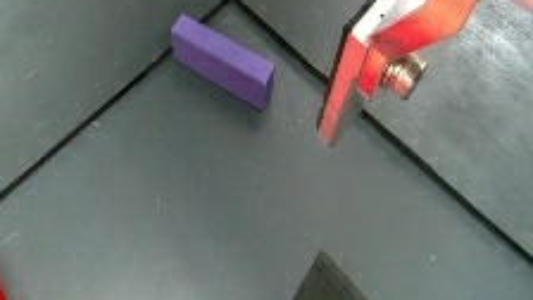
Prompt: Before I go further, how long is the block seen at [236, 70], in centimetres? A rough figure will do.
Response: 10 cm

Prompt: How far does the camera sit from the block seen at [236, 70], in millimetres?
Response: 333 mm

